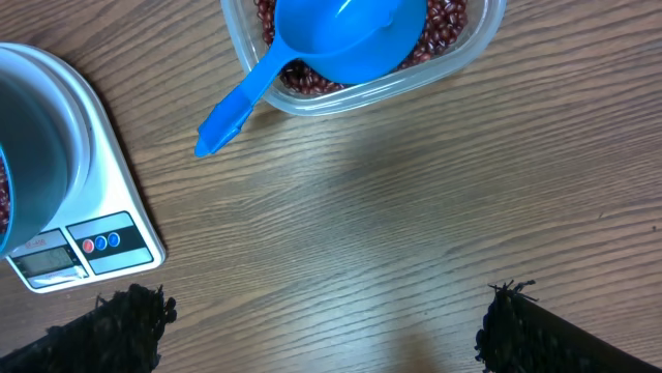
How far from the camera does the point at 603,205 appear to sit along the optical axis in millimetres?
274

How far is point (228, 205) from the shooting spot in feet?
1.011

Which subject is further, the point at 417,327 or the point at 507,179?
the point at 417,327

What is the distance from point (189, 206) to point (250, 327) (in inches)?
5.34

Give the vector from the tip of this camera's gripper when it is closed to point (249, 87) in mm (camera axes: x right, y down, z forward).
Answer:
(-47, -93, 106)

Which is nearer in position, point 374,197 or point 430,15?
point 430,15

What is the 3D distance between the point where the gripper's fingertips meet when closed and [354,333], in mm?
256

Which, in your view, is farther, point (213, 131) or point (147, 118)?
point (147, 118)

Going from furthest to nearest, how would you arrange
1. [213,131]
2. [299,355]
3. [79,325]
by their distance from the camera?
[299,355] → [213,131] → [79,325]

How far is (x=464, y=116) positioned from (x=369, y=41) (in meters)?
0.131

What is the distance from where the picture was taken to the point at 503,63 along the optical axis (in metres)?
0.257

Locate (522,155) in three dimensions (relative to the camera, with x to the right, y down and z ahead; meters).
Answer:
(0.159, -0.024, 0.271)

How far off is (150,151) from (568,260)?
1.252ft

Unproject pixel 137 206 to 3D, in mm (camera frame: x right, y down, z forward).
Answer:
(-171, 19, 299)

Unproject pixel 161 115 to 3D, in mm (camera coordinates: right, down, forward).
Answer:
(-147, -61, 295)

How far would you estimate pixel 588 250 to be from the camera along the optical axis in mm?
283

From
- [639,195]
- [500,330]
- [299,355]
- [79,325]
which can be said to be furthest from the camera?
[299,355]

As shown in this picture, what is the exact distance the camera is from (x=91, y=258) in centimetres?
31.7

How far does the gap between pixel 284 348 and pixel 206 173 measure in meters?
0.191

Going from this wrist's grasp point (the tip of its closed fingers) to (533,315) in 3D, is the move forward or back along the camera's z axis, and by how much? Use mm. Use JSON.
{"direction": "back", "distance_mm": 18}

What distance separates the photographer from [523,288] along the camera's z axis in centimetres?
29.7

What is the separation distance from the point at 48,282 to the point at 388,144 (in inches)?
14.03

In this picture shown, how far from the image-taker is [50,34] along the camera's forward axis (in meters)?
0.288

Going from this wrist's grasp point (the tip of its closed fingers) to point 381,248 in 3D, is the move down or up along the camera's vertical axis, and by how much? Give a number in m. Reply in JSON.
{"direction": "down", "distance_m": 0.022}

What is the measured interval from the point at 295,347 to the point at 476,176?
23.8cm

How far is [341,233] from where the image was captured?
303 millimetres

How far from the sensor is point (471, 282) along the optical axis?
0.301m
